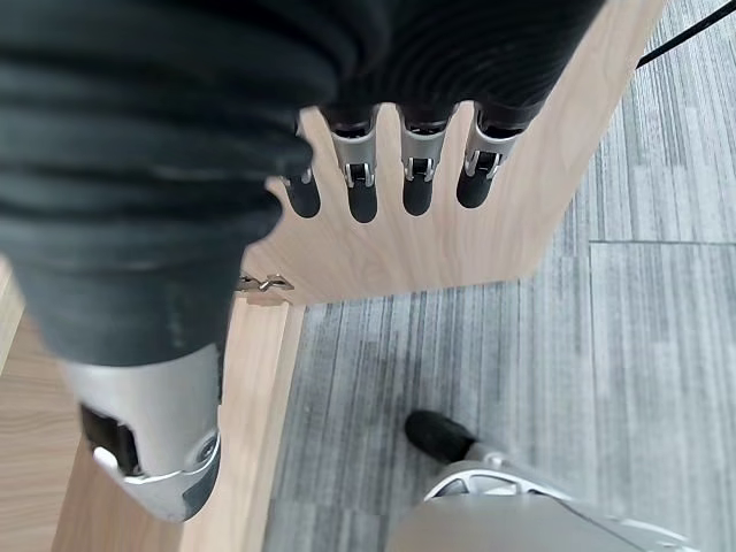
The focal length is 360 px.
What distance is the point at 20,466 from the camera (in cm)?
54.9

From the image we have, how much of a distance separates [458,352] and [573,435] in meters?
0.209

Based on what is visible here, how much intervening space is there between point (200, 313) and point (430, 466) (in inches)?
24.66

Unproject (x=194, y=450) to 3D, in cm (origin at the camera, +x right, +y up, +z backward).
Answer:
(-3.4, -3.5, -8.0)

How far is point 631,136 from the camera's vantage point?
2.264 ft

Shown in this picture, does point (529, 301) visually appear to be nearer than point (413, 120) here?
No

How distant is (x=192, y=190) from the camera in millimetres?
51

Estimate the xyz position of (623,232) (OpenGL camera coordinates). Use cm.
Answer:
(48.1, 10.4, -64.2)

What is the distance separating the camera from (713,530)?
496mm

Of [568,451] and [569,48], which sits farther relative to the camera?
[568,451]

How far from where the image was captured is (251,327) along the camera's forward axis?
0.663 metres

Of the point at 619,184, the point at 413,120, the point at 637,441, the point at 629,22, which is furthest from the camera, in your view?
the point at 619,184

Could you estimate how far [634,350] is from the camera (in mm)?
585

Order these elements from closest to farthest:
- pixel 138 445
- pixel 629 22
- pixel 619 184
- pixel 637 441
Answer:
pixel 138 445 < pixel 629 22 < pixel 637 441 < pixel 619 184

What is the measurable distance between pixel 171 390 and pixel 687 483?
0.737 m

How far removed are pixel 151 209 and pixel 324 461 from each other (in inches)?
26.09

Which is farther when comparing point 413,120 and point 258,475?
point 258,475

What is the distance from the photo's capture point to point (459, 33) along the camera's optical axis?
0.061 m

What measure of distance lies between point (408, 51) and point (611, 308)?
69.6 centimetres

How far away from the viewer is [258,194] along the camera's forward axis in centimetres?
6.2

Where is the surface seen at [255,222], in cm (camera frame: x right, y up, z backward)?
(-1.6, 1.2, -6.3)

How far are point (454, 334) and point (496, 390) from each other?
0.114 metres

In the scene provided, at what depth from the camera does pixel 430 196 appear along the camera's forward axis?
0.179 metres
